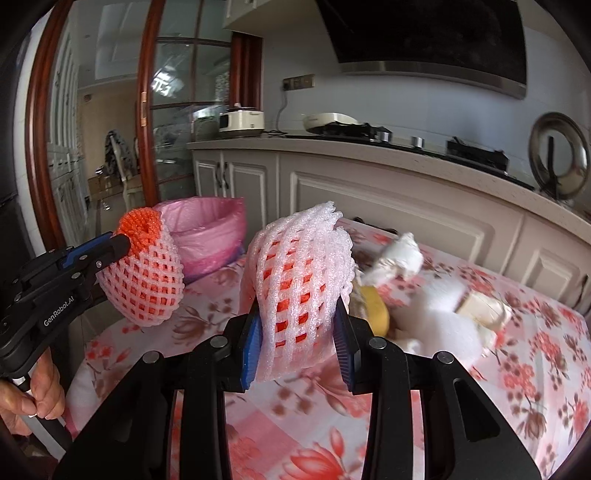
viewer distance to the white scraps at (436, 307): 8.1 inches
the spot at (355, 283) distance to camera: 11.0 inches
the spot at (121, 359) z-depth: 7.8 inches
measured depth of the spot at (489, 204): 14.1 inches
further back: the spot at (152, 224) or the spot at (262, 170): the spot at (262, 170)
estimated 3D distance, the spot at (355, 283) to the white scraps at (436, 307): 4.2 inches
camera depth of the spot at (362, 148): 19.9 inches
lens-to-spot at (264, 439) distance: 5.9 inches
